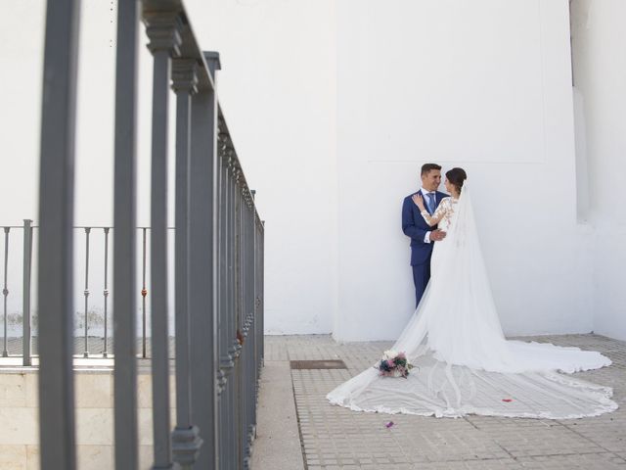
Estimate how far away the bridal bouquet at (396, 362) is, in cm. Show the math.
Endpoints: (375, 365), (413, 366)
True size ≈ 25.6 cm
Apparent size = √((413 - 375)² + (366 - 365)²) = 38 px
Focal length ≈ 580 px
Depth = focal length × true size / apparent size = 580 × 25.6 / 38 = 390.7 cm
